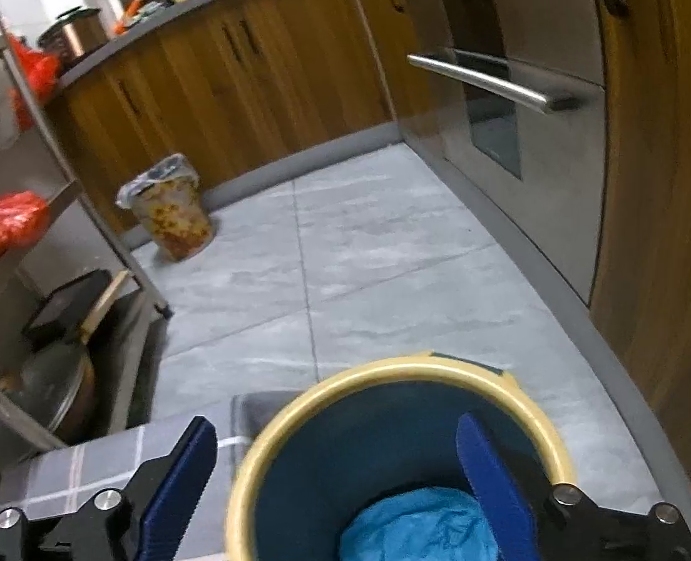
viewer distance to the bin at column 274, row 438 (cm) = 30
the blue bag at column 416, row 540 distance to camera (cm) = 37
the point at column 129, row 424 z-depth (cm) = 71
range to the point at column 401, row 94 (cm) = 110
Euclidean the point at column 590, row 260–the bin at column 274, row 438 (cm) = 44
camera-to-point at column 124, row 256 distance (cm) = 85
the point at column 461, row 61 camera range (cm) = 59
